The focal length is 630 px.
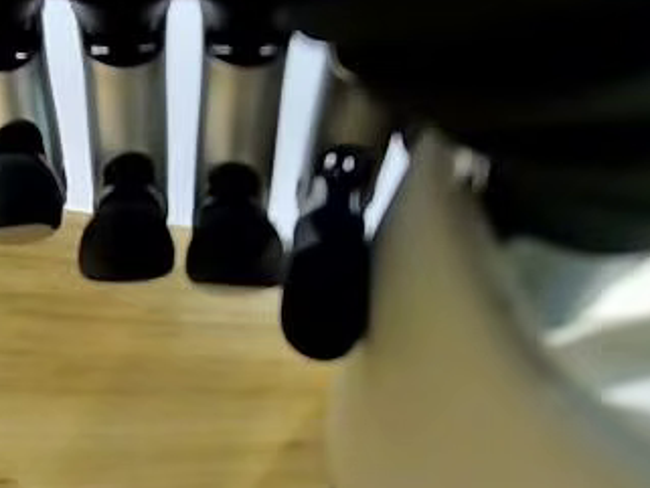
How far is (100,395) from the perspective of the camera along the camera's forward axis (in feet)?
0.337

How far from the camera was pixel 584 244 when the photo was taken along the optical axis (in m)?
0.074

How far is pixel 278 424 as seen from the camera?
12.3 cm

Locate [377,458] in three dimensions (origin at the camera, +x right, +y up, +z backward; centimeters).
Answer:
(0.7, -2.8, -8.3)

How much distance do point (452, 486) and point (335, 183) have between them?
0.044 metres

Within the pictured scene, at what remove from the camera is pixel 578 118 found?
0.059 m

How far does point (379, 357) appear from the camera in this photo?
88 mm

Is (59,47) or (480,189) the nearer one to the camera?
(480,189)

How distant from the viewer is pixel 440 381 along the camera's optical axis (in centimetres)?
7.4

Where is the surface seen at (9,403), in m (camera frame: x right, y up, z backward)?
(-0.050, -0.026, -0.094)

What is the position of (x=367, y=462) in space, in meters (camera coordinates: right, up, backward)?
(0.006, -0.030, -0.086)

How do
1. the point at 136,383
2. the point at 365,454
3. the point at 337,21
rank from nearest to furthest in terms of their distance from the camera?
1. the point at 337,21
2. the point at 365,454
3. the point at 136,383

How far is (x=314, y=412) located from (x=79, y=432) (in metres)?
0.048

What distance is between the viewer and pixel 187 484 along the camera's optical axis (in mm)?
110

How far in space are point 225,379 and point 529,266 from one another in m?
0.062

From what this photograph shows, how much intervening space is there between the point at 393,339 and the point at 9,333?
0.060 meters

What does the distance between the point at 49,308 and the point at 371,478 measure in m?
0.057

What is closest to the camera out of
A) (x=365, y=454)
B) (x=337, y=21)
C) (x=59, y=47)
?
(x=337, y=21)

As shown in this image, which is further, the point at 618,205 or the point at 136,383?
the point at 136,383

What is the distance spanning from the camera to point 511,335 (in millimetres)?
68

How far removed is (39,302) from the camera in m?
0.098
